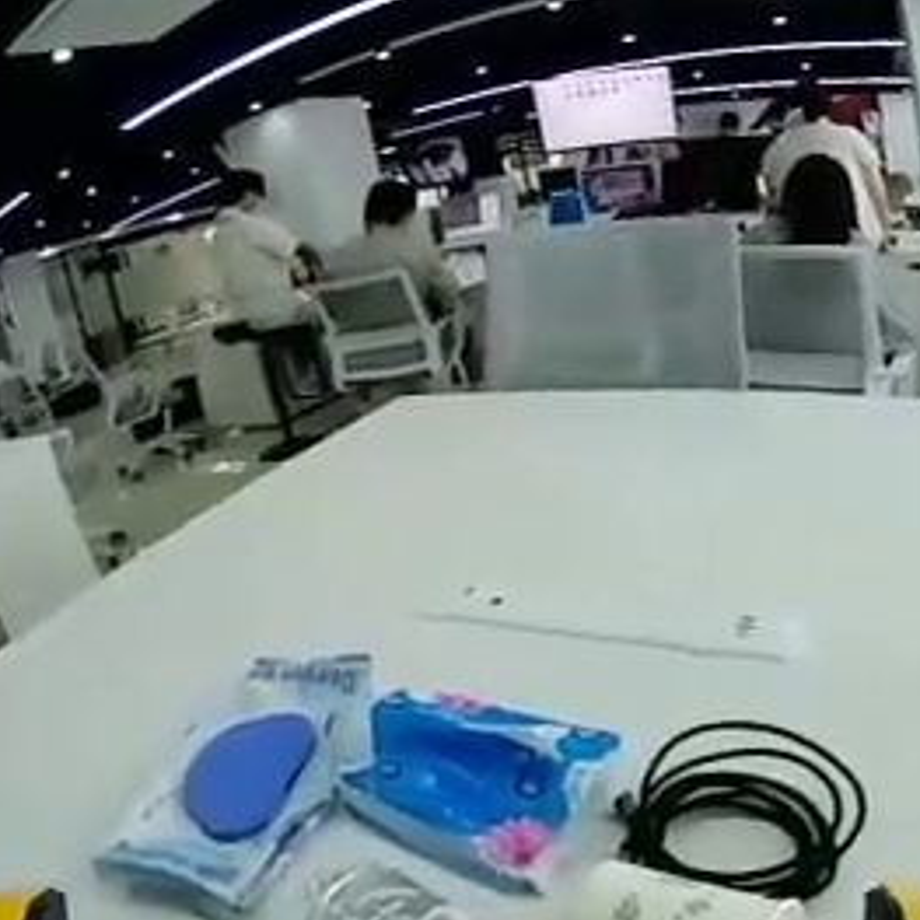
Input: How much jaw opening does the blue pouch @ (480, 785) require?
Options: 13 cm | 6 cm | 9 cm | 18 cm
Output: 9 cm
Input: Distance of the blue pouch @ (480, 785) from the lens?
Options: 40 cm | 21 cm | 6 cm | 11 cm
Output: 40 cm
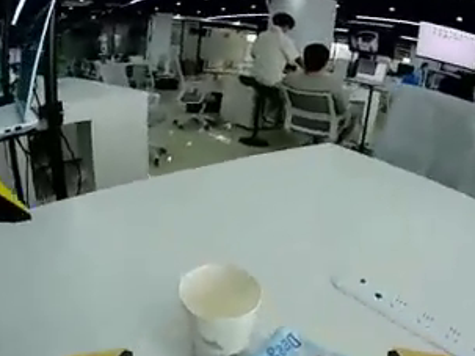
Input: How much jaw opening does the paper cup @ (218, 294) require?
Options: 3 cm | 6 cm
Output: 6 cm
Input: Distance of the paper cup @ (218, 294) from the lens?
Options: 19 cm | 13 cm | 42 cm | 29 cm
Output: 29 cm
